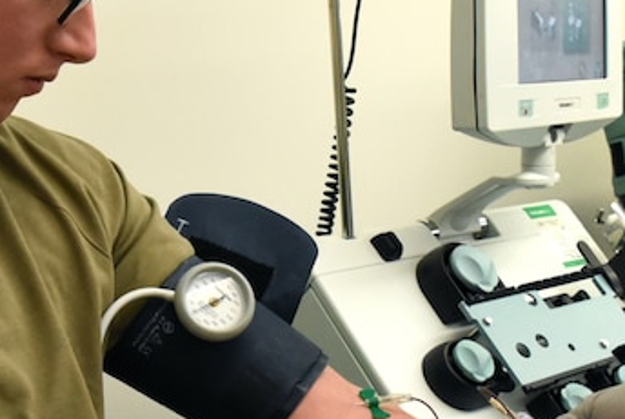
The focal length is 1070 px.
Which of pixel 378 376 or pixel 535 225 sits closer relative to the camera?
pixel 378 376

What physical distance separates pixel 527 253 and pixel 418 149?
66 cm

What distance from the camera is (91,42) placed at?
1.01 metres

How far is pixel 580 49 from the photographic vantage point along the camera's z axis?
64.1 inches

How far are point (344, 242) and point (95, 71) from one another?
571 mm

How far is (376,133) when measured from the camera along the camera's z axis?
86.4 inches

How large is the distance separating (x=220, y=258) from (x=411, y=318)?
307mm

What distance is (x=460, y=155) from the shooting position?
7.62ft

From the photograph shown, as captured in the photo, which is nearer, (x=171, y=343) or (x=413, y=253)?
(x=171, y=343)

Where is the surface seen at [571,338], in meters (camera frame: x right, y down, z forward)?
(0.37, 0.18, 1.49)

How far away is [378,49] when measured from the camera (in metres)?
2.17

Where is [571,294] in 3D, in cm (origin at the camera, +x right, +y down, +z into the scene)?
(39, 13, 159)

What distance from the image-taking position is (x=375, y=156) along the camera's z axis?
7.21 feet

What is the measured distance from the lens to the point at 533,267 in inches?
63.7

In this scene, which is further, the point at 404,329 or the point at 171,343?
the point at 404,329

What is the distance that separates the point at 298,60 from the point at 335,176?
0.30m

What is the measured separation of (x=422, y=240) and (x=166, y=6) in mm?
646

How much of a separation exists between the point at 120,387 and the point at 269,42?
681 mm

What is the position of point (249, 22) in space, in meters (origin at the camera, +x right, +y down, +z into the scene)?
(-0.11, -0.34, 1.97)

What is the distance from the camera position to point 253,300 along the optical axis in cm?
109

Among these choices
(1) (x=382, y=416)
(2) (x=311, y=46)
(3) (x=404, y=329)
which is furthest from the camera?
(2) (x=311, y=46)

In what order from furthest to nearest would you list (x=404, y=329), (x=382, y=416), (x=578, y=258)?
(x=578, y=258) > (x=404, y=329) > (x=382, y=416)

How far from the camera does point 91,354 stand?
1037 mm
